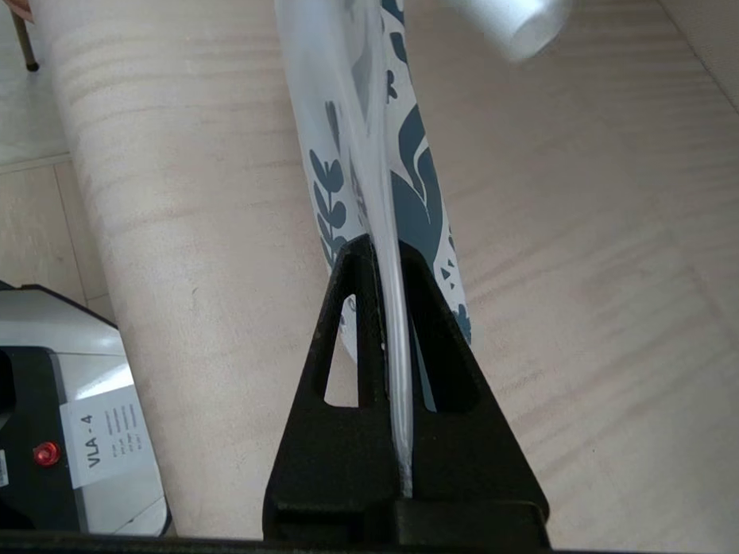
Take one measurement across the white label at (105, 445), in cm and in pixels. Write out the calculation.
Real span ≈ 10.3 cm
Endpoints: (92, 396), (114, 475)
Span in pixels = √((114 − 92)² + (475 − 396)²) = 82 px
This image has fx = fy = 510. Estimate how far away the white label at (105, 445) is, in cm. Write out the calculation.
Distance = focal length × real span / span in pixels = 510 × 10.3 / 82 = 64.1 cm
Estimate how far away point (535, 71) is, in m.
0.278
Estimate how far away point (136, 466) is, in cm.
64.0
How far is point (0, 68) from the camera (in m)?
1.117
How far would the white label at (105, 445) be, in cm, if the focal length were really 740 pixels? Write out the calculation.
Distance = focal length × real span / span in pixels = 740 × 10.3 / 82 = 93.0 cm
